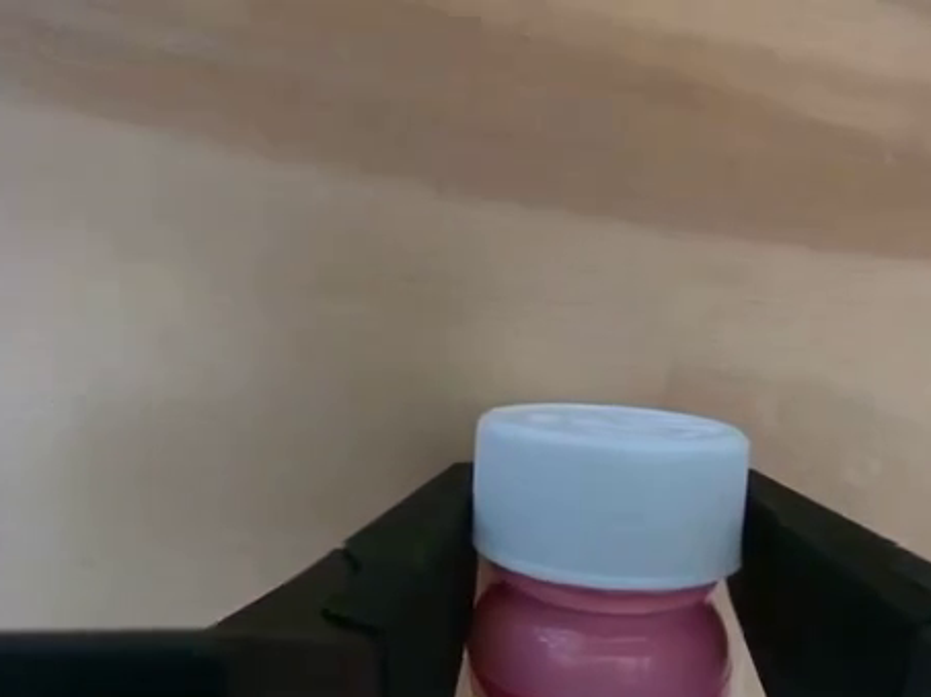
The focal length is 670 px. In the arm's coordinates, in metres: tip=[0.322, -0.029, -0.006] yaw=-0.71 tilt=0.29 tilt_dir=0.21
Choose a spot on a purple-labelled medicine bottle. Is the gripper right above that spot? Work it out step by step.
Purple-labelled medicine bottle: at (605, 617)
Spot straight below the gripper: (604, 486)
Gap right in the picture ≈ -0.008 m
Gap up in the picture ≈ -0.007 m
Picture right, in the arm's axes = (cos(yaw), sin(yaw)) = (cos(-0.71), sin(-0.71)) = (0.758, -0.652)
Picture up, in the arm's axes = (-sin(yaw), cos(yaw)) = (0.652, 0.758)
Move = gap right · picture right + gap up · picture up = -0.008 · (0.758, -0.652) + (-0.007) · (0.652, 0.758) = (-0.011, 0.000) m
Target = tip + move = (0.322, -0.029) + (-0.011, 0.000) = (0.311, -0.029) m
Length of the move = √((-0.011)² + 0.000²) = 0.011 m
Lined up (within 0.02 m)? 0.011 < 0.02, so yes
